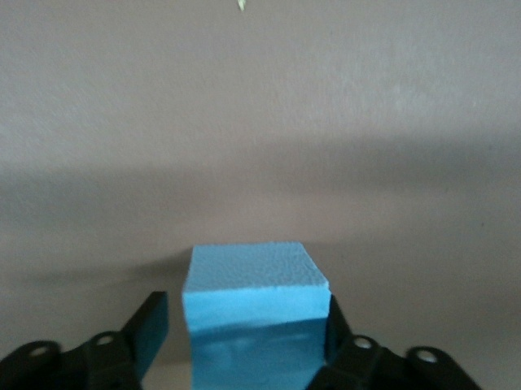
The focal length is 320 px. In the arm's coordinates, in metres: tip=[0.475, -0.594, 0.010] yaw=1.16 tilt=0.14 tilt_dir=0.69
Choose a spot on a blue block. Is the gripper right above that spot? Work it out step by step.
Blue block: pixel (256, 309)
Where the gripper would land: (243, 317)
Error right in the image ≈ 0.004 m
Error up in the image ≈ 0.024 m
Image right, in the arm's axes = (cos(yaw), sin(yaw)) = (cos(1.16), sin(1.16)) = (0.399, 0.917)
Image up, in the arm's axes = (-sin(yaw), cos(yaw)) = (-0.917, 0.399)
Move = error right * image right + error up * image up = 0.004 * (0.399, 0.917) + 0.024 * (-0.917, 0.399) = (-0.020, 0.013) m
Goal = tip + move = (0.475, -0.594) + (-0.020, 0.013) = (0.455, -0.581) m
Length of the move = sqrt((-0.020)^2 + 0.013^2) = 0.024 m
Lined up (within 0.02 m)? 0.024 >= 0.02, so no
